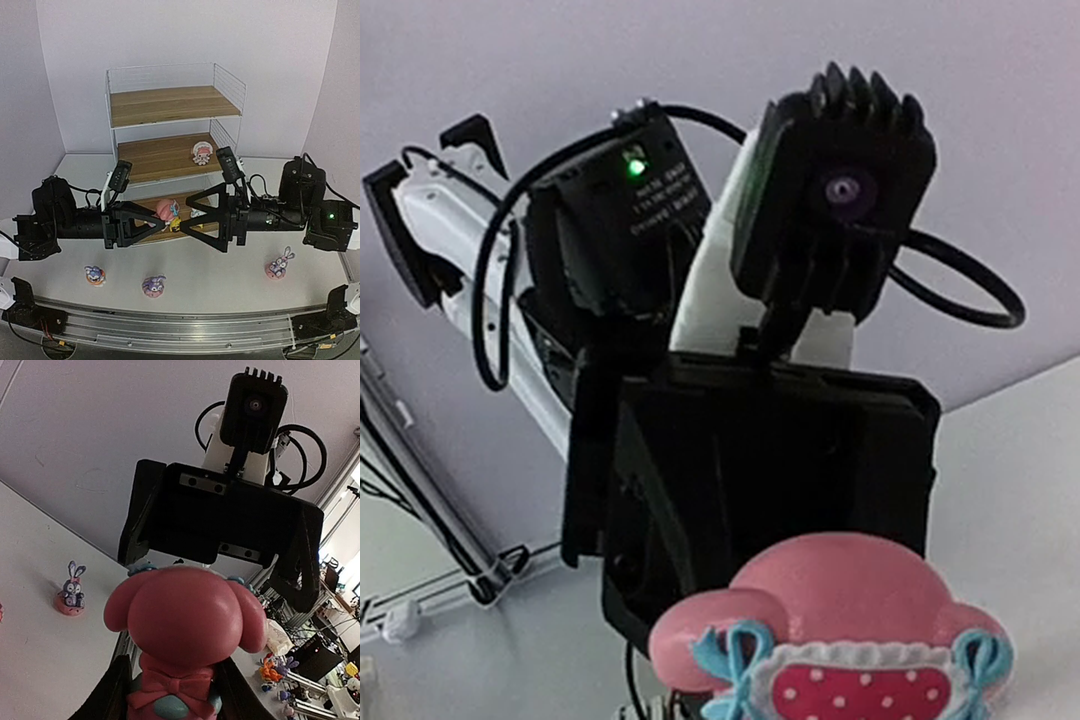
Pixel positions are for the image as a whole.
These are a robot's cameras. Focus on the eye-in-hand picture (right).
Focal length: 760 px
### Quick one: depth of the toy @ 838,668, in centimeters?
roughly 9.7 cm

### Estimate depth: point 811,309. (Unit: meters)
roughly 0.192 m

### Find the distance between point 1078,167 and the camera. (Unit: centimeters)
roughly 64.7 cm

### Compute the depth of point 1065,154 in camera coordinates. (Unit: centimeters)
roughly 64.1 cm

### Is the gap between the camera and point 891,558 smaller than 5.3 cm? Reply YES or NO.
NO

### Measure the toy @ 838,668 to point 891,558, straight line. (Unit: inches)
roughly 0.8 in

